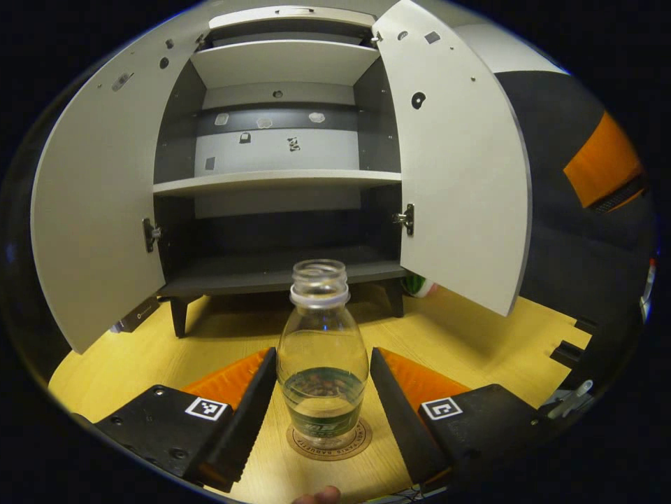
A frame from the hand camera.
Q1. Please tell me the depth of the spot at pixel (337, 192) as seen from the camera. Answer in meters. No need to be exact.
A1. The spot at pixel (337, 192) sits about 0.61m away.

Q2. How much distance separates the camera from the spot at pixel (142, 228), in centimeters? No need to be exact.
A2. Depth: 24cm.

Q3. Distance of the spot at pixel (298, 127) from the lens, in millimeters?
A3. 558mm from the camera.

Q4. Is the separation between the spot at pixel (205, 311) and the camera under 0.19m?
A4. nope

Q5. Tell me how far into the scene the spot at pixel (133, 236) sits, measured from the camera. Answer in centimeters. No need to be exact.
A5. It's about 22cm away.

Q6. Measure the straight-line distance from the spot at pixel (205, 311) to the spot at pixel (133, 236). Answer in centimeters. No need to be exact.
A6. ~31cm

